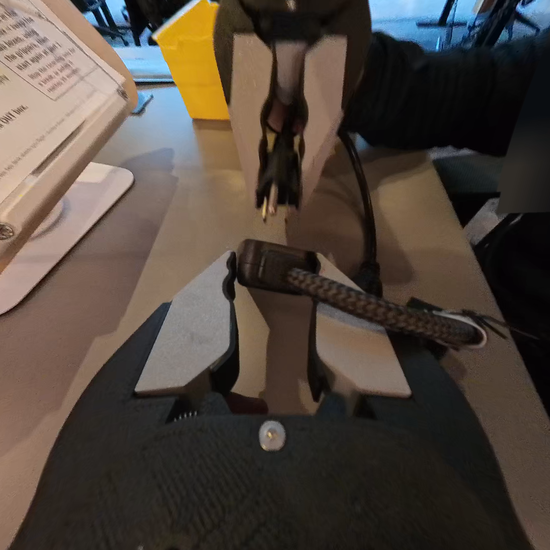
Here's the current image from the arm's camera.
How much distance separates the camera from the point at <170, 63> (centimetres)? 32.1 cm.
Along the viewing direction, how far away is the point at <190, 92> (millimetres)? 352 mm.
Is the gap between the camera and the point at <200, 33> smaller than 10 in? No.
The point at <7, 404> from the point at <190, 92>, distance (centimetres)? 42.3 cm.
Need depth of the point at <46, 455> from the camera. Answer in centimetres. 16.1 cm.
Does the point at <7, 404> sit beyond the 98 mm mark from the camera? Yes.
